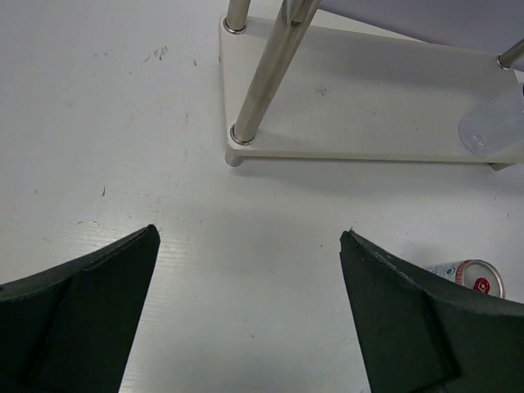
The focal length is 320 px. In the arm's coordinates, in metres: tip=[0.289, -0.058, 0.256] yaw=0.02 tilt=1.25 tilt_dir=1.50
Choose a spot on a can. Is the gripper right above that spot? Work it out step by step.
Can: at (476, 274)
Spot straight below the gripper: (199, 283)
Offset right in the picture ~ 0.255 m
Offset up in the picture ~ 0.006 m
Picture right, in the arm's axes = (cos(yaw), sin(yaw)) = (cos(0.02), sin(0.02)) = (1.000, 0.020)
Picture up, in the arm's axes = (-sin(yaw), cos(yaw)) = (-0.020, 1.000)
Move = offset right * picture right + offset up * picture up = 0.255 * (1.000, 0.020) + 0.006 * (-0.020, 1.000) = (0.255, 0.011) m
New position = tip + move = (0.289, -0.058) + (0.255, 0.011) = (0.544, -0.047) m
Distance to move = sqrt(0.255**2 + 0.011**2) = 0.255 m
Lined up (within 0.02 m)? 0.255 >= 0.02, so no
